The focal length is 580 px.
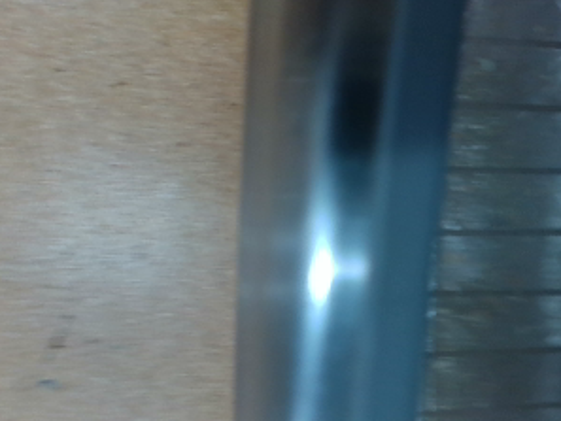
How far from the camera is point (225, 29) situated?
0.911 ft

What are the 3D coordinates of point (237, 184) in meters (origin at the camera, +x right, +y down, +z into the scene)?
(-0.022, -0.013, 0.289)

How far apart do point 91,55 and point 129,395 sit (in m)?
0.168

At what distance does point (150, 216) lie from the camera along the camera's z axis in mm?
285

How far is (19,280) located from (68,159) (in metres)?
0.063

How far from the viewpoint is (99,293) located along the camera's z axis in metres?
0.287

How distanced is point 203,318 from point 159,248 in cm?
4.2

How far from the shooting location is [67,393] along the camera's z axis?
0.292m

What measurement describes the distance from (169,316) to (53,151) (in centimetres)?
9.7

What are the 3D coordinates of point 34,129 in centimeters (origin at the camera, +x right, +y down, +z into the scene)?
(-11.3, -3.8, 27.2)

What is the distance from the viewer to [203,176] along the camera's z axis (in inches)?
11.27

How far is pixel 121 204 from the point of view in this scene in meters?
0.283

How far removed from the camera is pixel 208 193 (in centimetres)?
28.8

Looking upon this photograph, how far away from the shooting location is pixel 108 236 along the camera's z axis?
0.284 m

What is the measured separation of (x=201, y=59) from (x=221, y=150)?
0.044 meters

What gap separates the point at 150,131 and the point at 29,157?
5.6cm

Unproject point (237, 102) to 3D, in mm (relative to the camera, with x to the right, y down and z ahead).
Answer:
(-21, -53, 284)

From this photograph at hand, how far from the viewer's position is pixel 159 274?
0.952ft
